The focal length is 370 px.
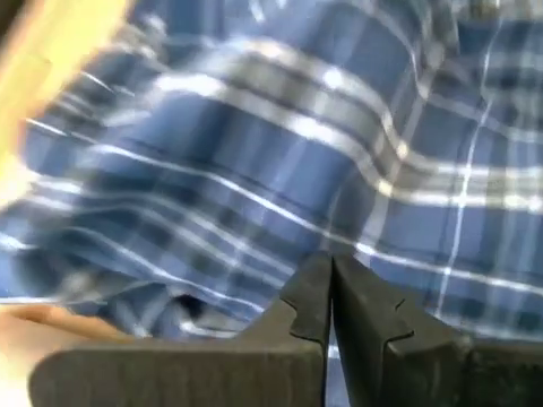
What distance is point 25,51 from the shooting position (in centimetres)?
23.4

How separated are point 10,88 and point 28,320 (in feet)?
0.446

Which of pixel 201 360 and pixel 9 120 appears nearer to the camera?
pixel 201 360

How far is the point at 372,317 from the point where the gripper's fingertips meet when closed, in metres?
0.043

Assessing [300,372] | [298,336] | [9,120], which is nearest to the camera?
[300,372]

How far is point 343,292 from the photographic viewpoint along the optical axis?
0.084 meters

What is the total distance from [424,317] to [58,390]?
2.20 inches

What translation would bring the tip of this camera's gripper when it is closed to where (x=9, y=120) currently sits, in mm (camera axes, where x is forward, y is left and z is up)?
(118, 172, 69)

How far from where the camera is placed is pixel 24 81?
231mm

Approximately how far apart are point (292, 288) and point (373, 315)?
19mm

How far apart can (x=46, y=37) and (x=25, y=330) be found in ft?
0.567

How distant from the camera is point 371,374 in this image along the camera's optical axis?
2.60 inches

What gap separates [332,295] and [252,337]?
0.103 ft

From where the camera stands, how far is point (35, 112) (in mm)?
226

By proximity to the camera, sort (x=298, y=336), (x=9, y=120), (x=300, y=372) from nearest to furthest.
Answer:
1. (x=300, y=372)
2. (x=298, y=336)
3. (x=9, y=120)

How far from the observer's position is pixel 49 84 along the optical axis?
9.09 inches

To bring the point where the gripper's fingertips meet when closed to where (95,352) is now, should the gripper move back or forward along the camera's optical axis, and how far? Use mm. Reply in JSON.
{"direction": "back", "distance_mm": 73}

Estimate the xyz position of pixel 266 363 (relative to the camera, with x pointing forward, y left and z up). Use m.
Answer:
(0.034, 0.000, -0.015)

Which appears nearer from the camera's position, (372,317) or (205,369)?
(205,369)

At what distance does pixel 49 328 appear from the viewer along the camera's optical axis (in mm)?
200

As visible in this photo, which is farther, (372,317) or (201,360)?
(372,317)

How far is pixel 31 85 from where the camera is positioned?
23.1 cm

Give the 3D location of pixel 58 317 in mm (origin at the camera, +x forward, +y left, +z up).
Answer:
(203, 114, -61)

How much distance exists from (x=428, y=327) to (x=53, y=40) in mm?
268

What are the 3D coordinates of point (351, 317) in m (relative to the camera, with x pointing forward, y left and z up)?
(0.079, -0.018, -0.025)

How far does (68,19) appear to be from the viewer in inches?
9.40
